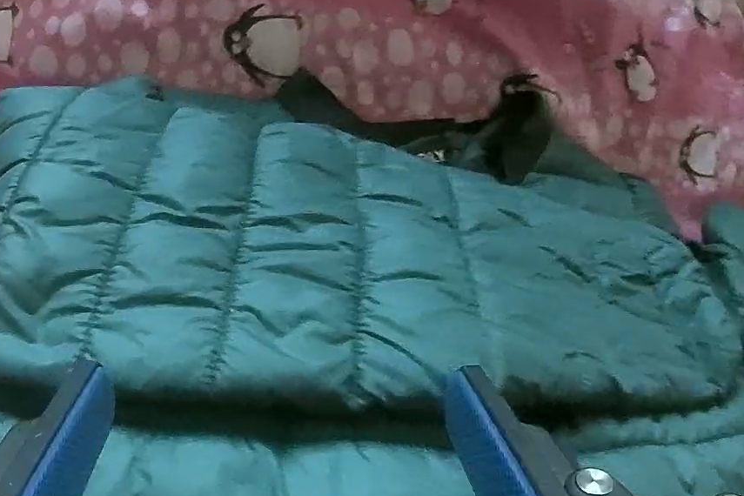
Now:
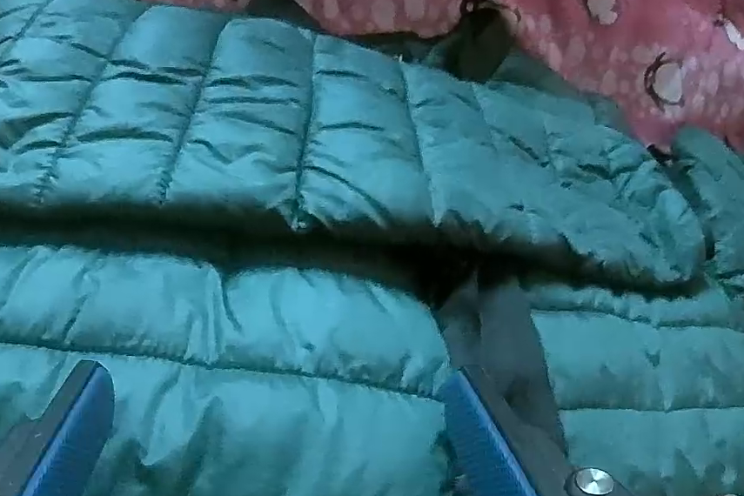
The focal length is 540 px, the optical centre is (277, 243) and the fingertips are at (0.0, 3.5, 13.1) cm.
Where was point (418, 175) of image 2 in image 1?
[477, 333]
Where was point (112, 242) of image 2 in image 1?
[159, 422]
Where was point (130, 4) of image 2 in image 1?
[154, 109]
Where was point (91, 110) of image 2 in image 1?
[124, 266]
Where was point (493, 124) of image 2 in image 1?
[542, 242]
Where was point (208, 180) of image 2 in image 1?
[261, 361]
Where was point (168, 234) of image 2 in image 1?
[218, 414]
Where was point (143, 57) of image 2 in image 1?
[176, 194]
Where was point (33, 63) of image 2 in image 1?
[53, 202]
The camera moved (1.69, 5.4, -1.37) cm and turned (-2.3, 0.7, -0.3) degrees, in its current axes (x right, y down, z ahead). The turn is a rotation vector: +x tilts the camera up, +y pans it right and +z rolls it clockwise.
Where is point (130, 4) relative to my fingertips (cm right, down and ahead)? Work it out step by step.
Match in image 1: (154, 109)
Lens distortion: too large to triangulate
Depth ~ 26.7 cm
Right of the camera ~ -8.1 cm
Down from the camera ~ -13.1 cm
From the fingertips = (right, down, depth) - fingertips = (-8.1, -13.1, 26.7) - (0.0, 3.5, 13.1) = (-8.1, -16.6, 13.6) cm
Between the fingers? no
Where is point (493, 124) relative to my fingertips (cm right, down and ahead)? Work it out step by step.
Match in image 1: (542, 242)
Lens distortion: too large to triangulate
Depth ~ 26.7 cm
Right of the camera ~ 11.6 cm
Down from the camera ~ -6.4 cm
From the fingertips = (right, down, depth) - fingertips = (11.6, -6.4, 26.7) - (0.0, 3.5, 13.1) = (11.6, -9.9, 13.6) cm
Between the fingers? no
